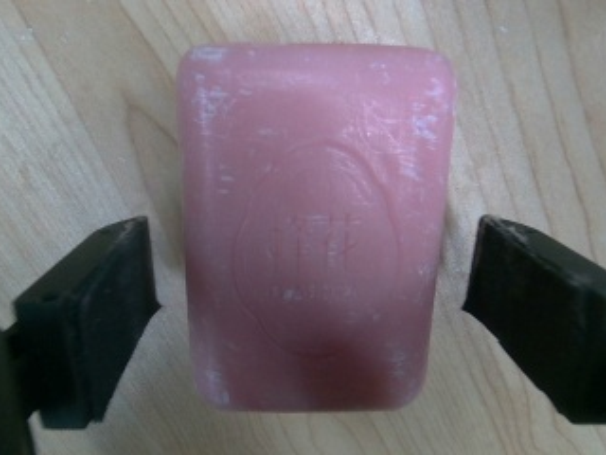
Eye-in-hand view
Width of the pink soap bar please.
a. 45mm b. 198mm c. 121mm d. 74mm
a. 45mm

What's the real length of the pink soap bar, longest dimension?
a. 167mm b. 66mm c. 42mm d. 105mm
b. 66mm

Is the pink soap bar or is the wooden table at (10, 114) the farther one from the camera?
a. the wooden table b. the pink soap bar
a. the wooden table

